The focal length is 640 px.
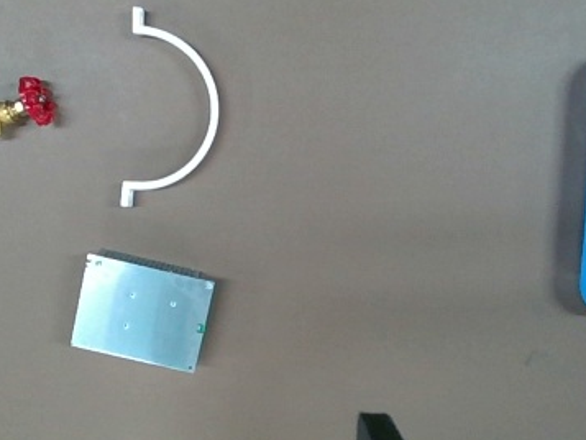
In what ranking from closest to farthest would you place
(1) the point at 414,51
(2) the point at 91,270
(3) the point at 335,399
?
(2) the point at 91,270
(1) the point at 414,51
(3) the point at 335,399

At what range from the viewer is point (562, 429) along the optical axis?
2.401ft

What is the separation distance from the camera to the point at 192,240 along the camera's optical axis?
0.66 metres

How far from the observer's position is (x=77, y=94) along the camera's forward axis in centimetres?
63.0

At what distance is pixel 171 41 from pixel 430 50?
0.26 meters

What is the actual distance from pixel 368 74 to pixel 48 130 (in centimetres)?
33.4

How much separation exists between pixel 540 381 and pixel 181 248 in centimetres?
41.0

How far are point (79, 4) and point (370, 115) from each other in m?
0.32

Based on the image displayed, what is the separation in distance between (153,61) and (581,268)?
478mm

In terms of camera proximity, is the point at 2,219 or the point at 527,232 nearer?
the point at 2,219

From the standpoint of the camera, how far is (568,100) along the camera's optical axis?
68.1cm

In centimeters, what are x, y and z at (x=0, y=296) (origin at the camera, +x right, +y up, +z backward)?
(-31.4, -8.3, -65.1)

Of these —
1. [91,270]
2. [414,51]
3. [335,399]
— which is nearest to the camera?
[91,270]

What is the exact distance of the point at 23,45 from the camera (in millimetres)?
618

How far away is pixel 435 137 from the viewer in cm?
67.3

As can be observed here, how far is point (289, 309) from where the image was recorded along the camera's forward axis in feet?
2.24

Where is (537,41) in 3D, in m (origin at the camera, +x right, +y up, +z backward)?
(0.243, 0.179, -0.669)

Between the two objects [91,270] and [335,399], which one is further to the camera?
[335,399]

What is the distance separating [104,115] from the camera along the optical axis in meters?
0.64

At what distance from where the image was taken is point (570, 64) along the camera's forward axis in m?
0.68

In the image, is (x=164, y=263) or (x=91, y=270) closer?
(x=91, y=270)

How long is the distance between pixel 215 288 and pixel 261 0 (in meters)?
0.30

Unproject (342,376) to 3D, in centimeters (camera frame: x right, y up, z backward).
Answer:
(5.1, -16.9, -70.0)
